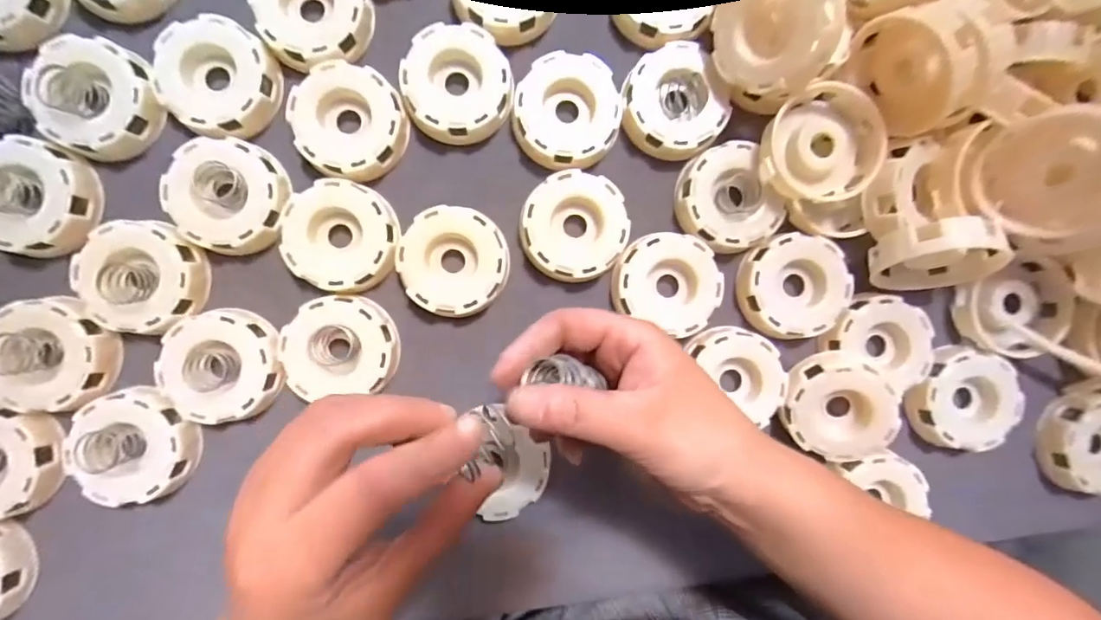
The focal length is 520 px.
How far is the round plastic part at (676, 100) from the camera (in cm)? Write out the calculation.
Edge pixels: (678, 40), (678, 161)
Actual span ≈ 7.6 cm
Span in the image = 161 - 40 = 121 px
Distance = focal length * actual span / span in the image = 520 * 7.6 / 121 = 32.7 cm
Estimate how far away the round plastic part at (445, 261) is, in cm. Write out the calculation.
Edge pixels: (395, 262), (510, 262)
Actual span ≈ 7.1 cm
Span in the image = 510 - 395 = 115 px
Distance = focal length * actual span / span in the image = 520 * 7.1 / 115 = 32.1 cm
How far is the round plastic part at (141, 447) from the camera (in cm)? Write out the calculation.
Edge pixels: (63, 447), (203, 447)
Actual span ≈ 8.2 cm
Span in the image = 203 - 63 = 140 px
Distance = focal length * actual span / span in the image = 520 * 8.2 / 140 = 30.5 cm
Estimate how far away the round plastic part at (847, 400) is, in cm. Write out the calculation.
Edge pixels: (778, 412), (900, 412)
Actual span ≈ 7.5 cm
Span in the image = 900 - 778 = 122 px
Distance = focal length * actual span / span in the image = 520 * 7.5 / 122 = 32.0 cm
